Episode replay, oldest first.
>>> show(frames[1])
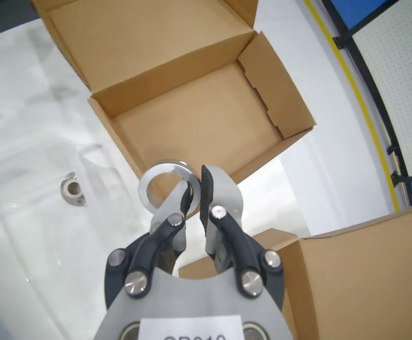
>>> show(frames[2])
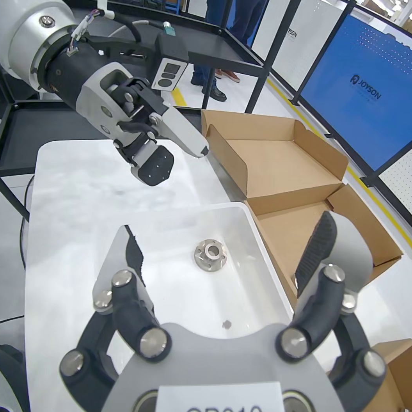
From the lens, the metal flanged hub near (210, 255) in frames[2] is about 0.317 m away.
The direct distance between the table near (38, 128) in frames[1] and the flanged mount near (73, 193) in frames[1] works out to 0.123 m.
